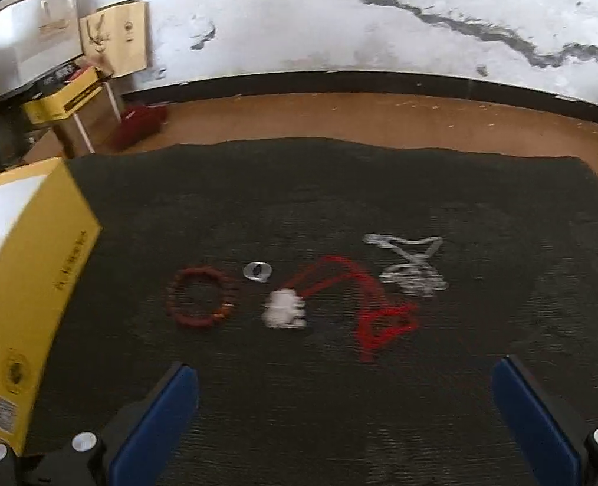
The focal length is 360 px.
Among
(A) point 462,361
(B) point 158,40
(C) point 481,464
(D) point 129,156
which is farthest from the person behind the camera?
(B) point 158,40

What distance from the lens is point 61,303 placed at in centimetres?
31.1

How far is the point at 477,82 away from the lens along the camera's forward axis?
1.327m

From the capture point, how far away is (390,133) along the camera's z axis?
1.264 meters

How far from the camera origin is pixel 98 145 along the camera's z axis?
135.8 cm

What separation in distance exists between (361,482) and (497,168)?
0.378 m

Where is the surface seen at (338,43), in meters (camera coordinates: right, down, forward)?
(0.139, -0.839, 1.351)

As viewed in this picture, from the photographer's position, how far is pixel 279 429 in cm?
22.7

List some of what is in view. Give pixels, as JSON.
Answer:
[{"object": "red cord", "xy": [381, 321]}, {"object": "yellow box", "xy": [22, 288]}]

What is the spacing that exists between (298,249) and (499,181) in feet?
0.816

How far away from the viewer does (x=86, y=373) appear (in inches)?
10.62

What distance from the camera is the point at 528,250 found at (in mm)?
302

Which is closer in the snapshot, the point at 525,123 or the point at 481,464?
the point at 481,464

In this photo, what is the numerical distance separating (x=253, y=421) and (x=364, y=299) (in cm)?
13.2

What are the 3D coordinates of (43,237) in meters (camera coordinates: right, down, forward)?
(-0.252, -0.009, 0.289)

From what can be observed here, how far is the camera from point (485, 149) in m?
1.153

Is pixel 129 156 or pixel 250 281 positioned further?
pixel 129 156

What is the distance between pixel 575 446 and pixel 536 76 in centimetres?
172.9
